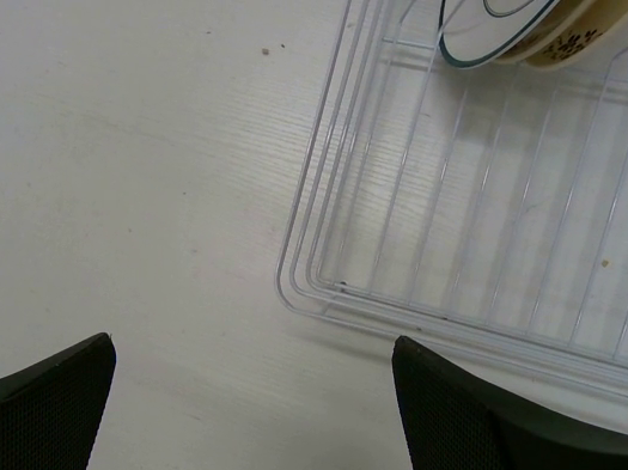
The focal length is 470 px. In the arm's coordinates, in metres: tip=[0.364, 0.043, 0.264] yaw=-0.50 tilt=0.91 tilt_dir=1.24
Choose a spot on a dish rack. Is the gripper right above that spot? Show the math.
Dish rack: pixel (473, 209)
Spot straight below the gripper: (327, 314)
Gap right in the image ~ 0.115 m
Gap up in the image ~ 0.086 m
Image right, in the arm's axes = (cos(yaw), sin(yaw)) = (cos(-0.50), sin(-0.50)) = (0.878, -0.479)
Image up, in the arm's axes = (-sin(yaw), cos(yaw)) = (0.479, 0.878)
Move = gap right * image right + gap up * image up = 0.115 * (0.878, -0.479) + 0.086 * (0.479, 0.878) = (0.142, 0.020) m
New position = tip + move = (0.364, 0.043) + (0.142, 0.020) = (0.506, 0.063) m
Length of the move = sqrt(0.142**2 + 0.020**2) = 0.143 m
Lined up (within 0.02 m)? 0.143 >= 0.02, so no
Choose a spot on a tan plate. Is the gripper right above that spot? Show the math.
Tan plate: pixel (605, 24)
Spot straight below the gripper: (327, 314)
Gap right in the image ~ 0.166 m
Gap up in the image ~ 0.170 m
Image right, in the arm's axes = (cos(yaw), sin(yaw)) = (cos(-0.50), sin(-0.50)) = (0.878, -0.479)
Image up, in the arm's axes = (-sin(yaw), cos(yaw)) = (0.479, 0.878)
Move = gap right * image right + gap up * image up = 0.166 * (0.878, -0.479) + 0.170 * (0.479, 0.878) = (0.227, 0.070) m
New position = tip + move = (0.364, 0.043) + (0.227, 0.070) = (0.591, 0.113) m
Length of the move = sqrt(0.227**2 + 0.070**2) = 0.238 m
Lined up (within 0.02 m)? 0.238 >= 0.02, so no
